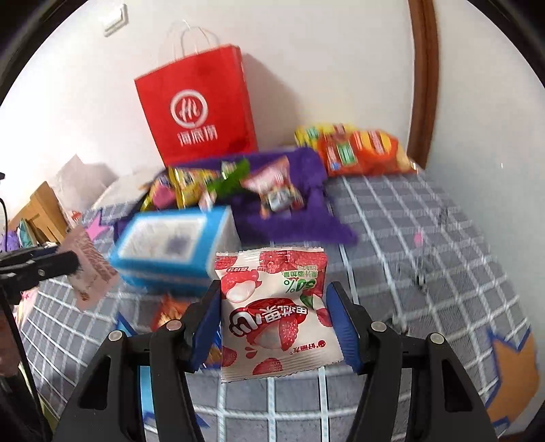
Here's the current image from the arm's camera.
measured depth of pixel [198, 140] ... 408 millimeters.
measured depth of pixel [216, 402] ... 131 millimeters.
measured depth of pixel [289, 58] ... 372 millimeters.
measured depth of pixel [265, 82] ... 417 millimeters.
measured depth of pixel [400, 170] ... 347 millimeters.
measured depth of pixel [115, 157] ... 512 millimeters.
